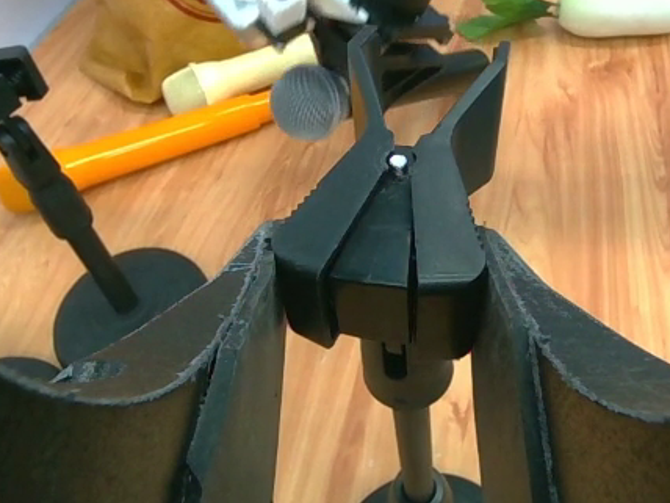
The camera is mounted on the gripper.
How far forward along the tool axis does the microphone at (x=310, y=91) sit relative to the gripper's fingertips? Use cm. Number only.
23.0

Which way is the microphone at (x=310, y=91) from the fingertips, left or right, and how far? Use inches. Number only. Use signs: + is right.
-2.0

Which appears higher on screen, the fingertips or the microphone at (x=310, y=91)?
the microphone at (x=310, y=91)

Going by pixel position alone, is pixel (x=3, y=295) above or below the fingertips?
below

